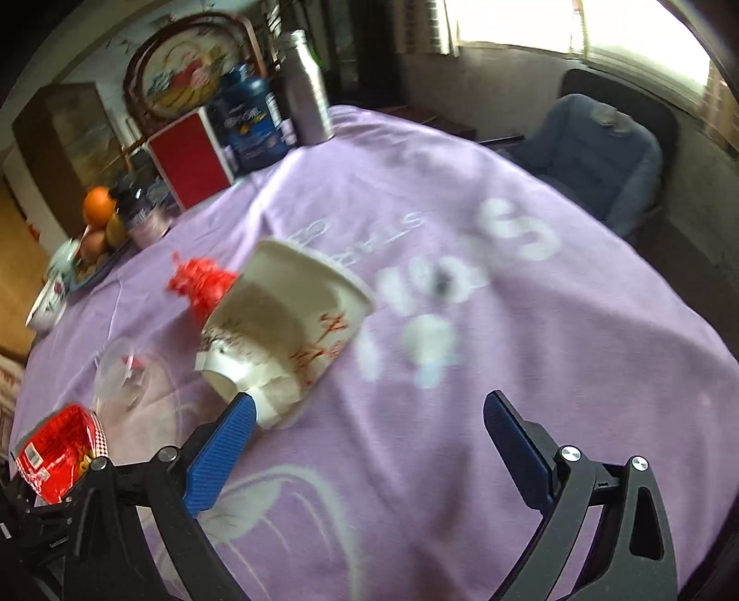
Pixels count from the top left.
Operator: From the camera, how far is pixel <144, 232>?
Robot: about 30.0 cm
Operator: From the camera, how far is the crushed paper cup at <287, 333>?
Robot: about 13.2 cm
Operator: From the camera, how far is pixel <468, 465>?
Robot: about 11.1 cm
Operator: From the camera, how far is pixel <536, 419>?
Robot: about 11.5 cm
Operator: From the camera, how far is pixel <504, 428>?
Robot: about 9.0 cm
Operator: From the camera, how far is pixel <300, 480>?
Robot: about 12.0 cm
